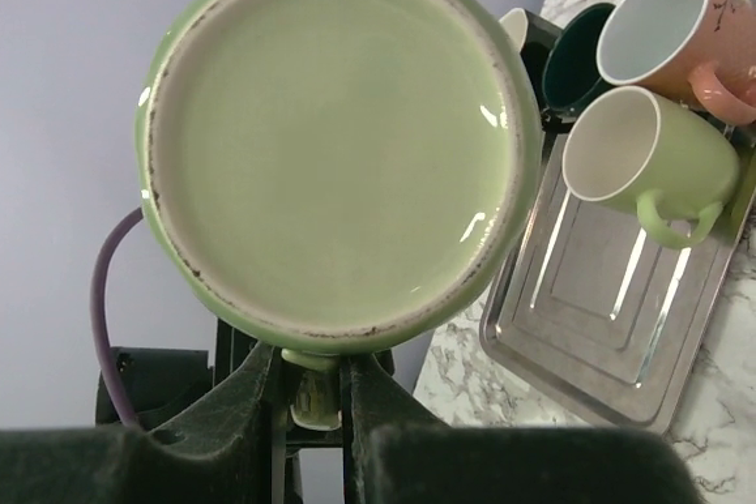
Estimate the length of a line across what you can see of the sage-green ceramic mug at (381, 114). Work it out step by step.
Physical size: about 7.5 cm
Opposite edges: (174, 260), (502, 30)
Size in the image = sqrt((502 - 174)^2 + (260 - 30)^2) = 401 px
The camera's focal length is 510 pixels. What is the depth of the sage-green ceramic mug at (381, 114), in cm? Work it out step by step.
Depth = focal length * physical size / size in the image = 510 * 7.5 / 401 = 9.5 cm
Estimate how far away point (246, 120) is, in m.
0.097
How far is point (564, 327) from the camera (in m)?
0.494
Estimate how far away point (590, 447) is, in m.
0.034
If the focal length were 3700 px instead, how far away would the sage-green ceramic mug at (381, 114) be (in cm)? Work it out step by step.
Depth = focal length * physical size / size in the image = 3700 * 7.5 / 401 = 69.2 cm
